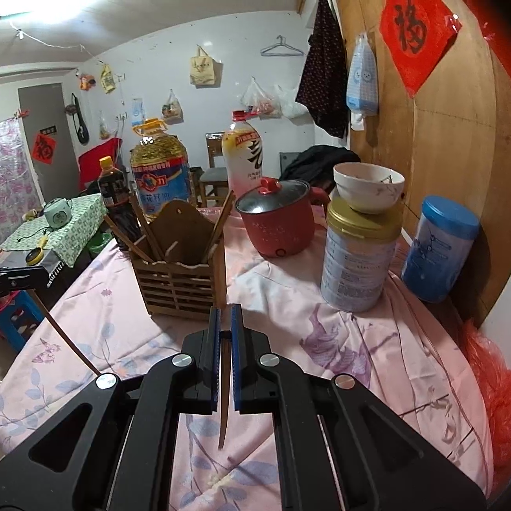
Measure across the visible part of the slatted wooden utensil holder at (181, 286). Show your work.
True size ~ 19.7 cm
Edge pixels: (176, 200), (179, 316)
Size in pixels = sqrt((179 - 176)**2 + (316 - 200)**2) = 116 px
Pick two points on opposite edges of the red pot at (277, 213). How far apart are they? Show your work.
True size ~ 17.7 cm
Edge pixels: (259, 252), (292, 180)
Size in pixels = sqrt((292 - 259)**2 + (252 - 180)**2) = 79 px
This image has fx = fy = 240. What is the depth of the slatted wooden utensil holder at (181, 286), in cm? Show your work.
Depth = focal length * true size / size in pixels = 240 * 19.7 / 116 = 40.8 cm
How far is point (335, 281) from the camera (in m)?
0.38
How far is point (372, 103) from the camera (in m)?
0.64
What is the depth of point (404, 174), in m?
0.56
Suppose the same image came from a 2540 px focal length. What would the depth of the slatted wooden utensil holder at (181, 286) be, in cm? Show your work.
Depth = focal length * true size / size in pixels = 2540 * 19.7 / 116 = 431.4 cm
